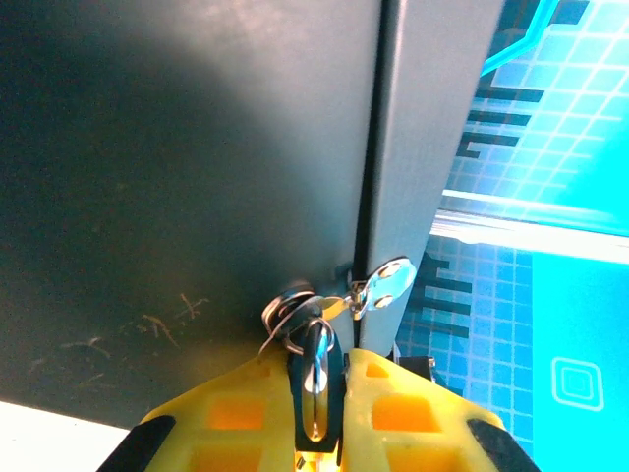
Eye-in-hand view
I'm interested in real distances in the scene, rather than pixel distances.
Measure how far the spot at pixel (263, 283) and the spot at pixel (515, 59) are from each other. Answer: 51.4 cm
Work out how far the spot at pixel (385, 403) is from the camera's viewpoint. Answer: 6.9 cm
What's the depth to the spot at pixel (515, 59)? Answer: 46.0 cm
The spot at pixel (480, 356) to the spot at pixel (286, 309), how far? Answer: 68.7 cm
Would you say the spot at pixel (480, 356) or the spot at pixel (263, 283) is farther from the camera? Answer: The spot at pixel (480, 356)
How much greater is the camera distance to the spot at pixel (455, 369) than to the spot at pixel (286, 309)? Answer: 58.3 cm
